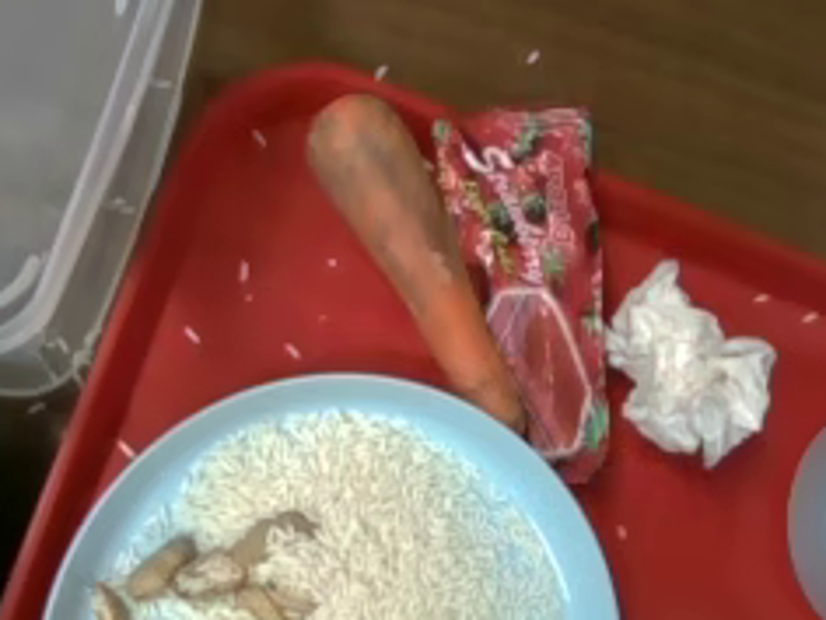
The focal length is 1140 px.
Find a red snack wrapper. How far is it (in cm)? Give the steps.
Position in the image: (512, 155)
Endpoints: (510, 115), (539, 450)
Span in pixels = √((539 − 510)² + (450 − 115)²) = 336 px
Physical span ≈ 11.8 cm
Depth = focal length × physical span ÷ span in pixels = 1140 × 11.8 ÷ 336 = 40.0 cm
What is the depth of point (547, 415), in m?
0.39
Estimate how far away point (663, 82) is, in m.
0.45
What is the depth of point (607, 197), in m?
0.42
